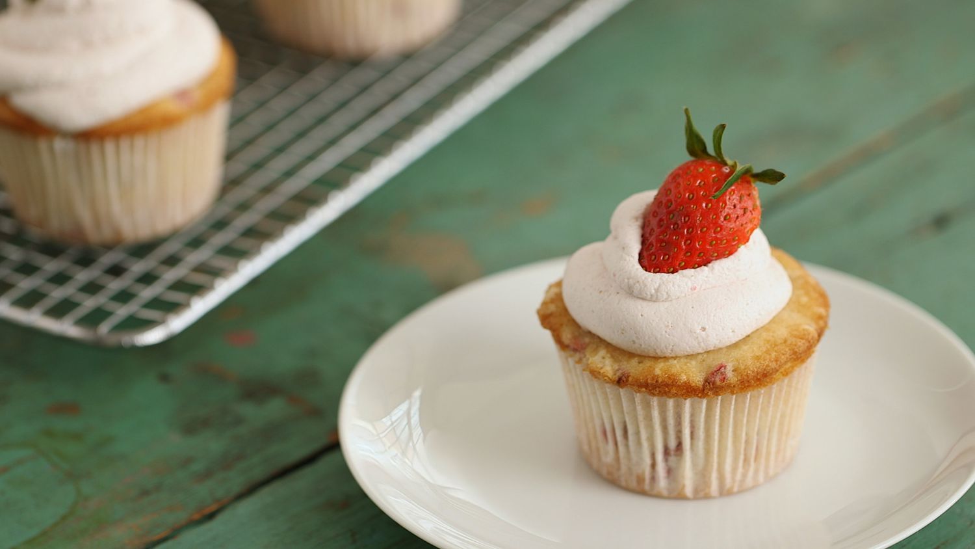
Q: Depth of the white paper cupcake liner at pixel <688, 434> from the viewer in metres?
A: Approx. 0.437 metres
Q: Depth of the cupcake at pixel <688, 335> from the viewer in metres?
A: Approx. 0.422 metres
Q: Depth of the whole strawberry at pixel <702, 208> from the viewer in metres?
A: Approx. 0.418 metres
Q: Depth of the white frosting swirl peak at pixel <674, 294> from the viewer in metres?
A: Approx. 0.424 metres
